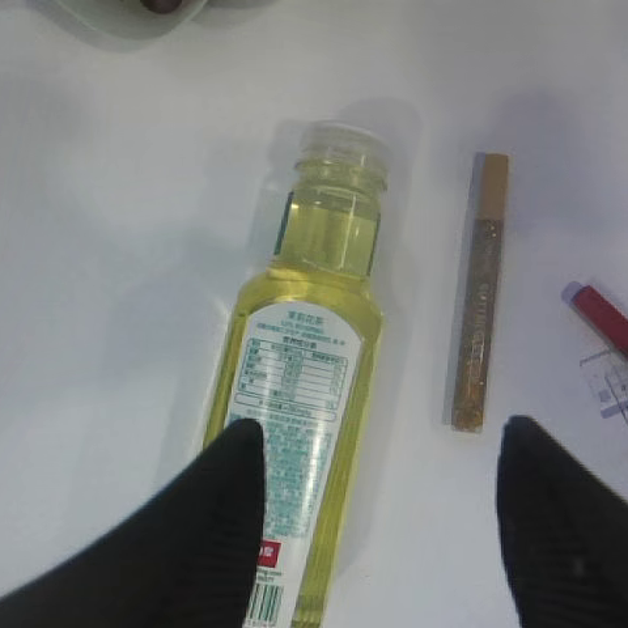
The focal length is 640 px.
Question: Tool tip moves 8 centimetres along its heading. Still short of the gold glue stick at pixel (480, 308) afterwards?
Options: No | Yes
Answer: Yes

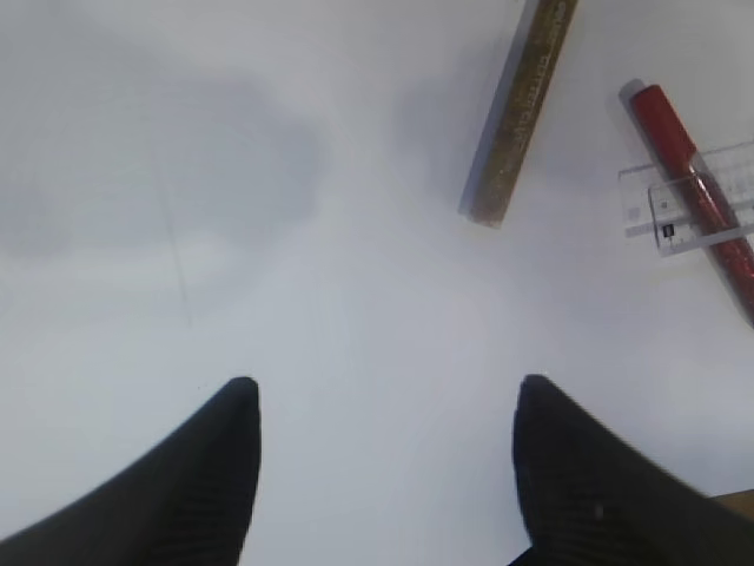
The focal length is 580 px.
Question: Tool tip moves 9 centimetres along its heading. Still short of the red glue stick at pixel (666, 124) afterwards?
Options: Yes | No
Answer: Yes

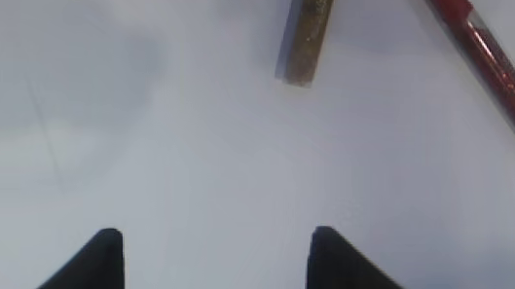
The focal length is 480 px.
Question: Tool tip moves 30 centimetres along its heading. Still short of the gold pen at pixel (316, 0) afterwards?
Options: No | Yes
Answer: No

